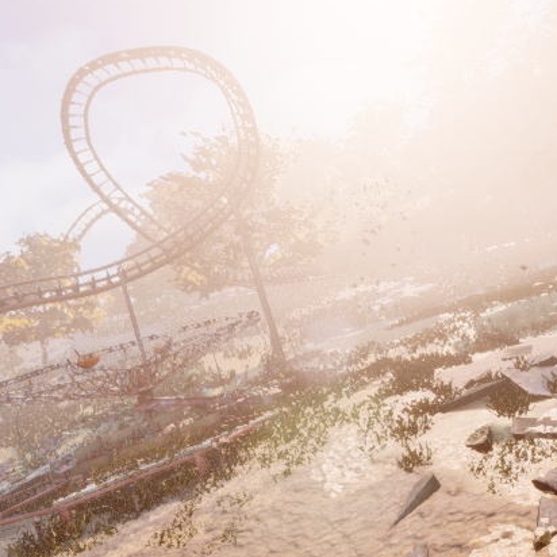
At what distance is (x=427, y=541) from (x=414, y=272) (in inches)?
2431

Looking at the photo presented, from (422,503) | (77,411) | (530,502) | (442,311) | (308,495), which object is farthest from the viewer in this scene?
(77,411)

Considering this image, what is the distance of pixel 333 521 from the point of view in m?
7.35

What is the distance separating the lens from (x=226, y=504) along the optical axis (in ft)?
29.5

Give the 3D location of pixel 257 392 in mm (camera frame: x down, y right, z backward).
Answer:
(5115, -787, -19684)

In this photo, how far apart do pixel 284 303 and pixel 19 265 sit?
34.9 metres

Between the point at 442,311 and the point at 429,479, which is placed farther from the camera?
the point at 442,311

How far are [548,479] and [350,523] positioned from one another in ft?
10.4

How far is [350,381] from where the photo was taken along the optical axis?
56.1ft

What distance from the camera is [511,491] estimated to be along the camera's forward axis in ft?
19.8

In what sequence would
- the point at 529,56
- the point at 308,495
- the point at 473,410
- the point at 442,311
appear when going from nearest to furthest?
the point at 308,495 → the point at 473,410 → the point at 442,311 → the point at 529,56

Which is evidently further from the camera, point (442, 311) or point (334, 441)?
point (442, 311)

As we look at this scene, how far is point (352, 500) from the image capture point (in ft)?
25.7

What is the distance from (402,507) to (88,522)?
763 centimetres

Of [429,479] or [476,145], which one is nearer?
[429,479]

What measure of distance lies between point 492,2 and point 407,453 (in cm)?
7258

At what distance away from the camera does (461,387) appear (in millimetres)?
12564

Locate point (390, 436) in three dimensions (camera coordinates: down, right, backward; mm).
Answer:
(3683, 2654, -9864)

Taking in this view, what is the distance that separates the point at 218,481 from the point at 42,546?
12.6ft

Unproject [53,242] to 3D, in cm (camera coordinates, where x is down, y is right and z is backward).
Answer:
(-353, -2171, -4610)

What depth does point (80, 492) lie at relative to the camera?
448 inches

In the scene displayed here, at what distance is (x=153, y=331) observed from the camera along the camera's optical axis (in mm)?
68535

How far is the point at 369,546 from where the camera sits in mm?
6134
